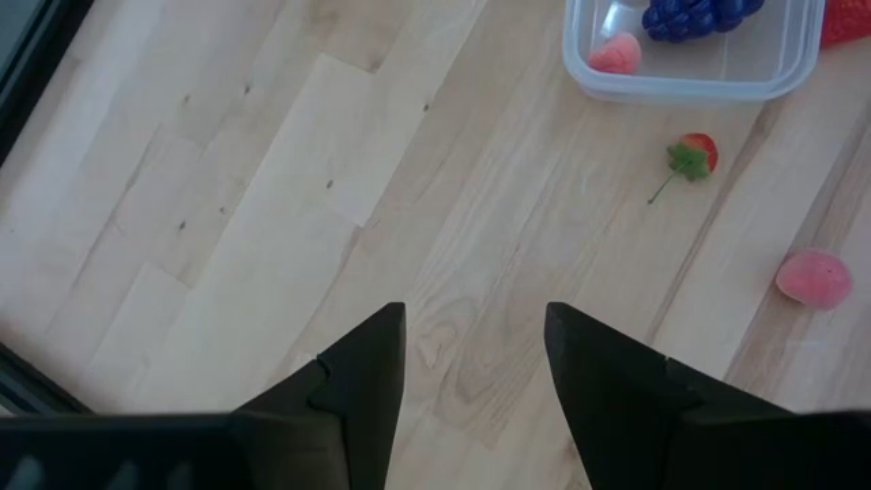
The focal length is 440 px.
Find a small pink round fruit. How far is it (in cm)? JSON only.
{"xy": [814, 279], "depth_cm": 23.0}
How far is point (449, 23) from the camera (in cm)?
30.3
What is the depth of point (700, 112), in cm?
26.9
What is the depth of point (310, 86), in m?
0.315
